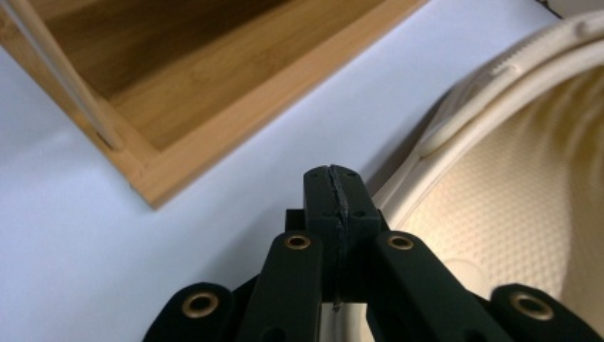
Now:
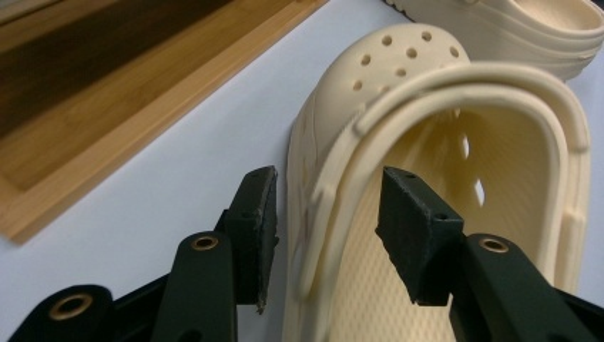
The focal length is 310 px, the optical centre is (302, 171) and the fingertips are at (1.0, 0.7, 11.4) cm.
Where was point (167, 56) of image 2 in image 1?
[293, 19]
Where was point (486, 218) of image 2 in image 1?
out of view
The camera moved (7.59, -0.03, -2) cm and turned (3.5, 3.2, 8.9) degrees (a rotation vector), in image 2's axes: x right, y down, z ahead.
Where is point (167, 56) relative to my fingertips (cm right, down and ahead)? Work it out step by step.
Same point in image 1: (293, 19)
Lens distortion: small
Without the rotation = (293, 19) rotated by (-3.5, -3.2, -8.9) degrees = (255, 45)
Parallax in x = 255 - 167 = 88 px
Pixels from centre = 255 - 302 = -47 px
Depth = (focal length * move right - pixels from centre * move ahead) / parallax = (310 * 7.59 - (-47) * (-2)) / 88 = (2352.9 - 94) / 88 = 2258.9 / 88 = 25.7 cm
Right of the camera = (x - centre x) * depth / focal length = (167 - 302) * 25.7 / 310 = -11.2 cm
Down from the camera = (y - centre y) * depth / focal length = (56 - 171) * 25.7 / 310 = -9.5 cm
From the fingertips = (right, down, depth) - fingertips = (-11.2, -9.5, 25.7) - (1.0, 0.7, 11.4) = (-12.2, -10.2, 14.3) cm
Between the fingers? no
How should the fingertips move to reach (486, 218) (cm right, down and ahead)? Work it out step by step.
Same point in image 1: out of view, so can't triangulate
Depth by eye: about 16.2 cm
Right of the camera = (x - centre x) * depth / focal length = (486 - 302) * 16.2 / 310 = 9.6 cm
Down from the camera = (y - centre y) * depth / focal length = (218 - 171) * 16.2 / 310 = 2.5 cm
From the fingertips = (right, down, depth) - fingertips = (9.6, 2.5, 16.2) - (1.0, 0.7, 11.4) = (8.6, 1.8, 4.8) cm
Between the fingers? no
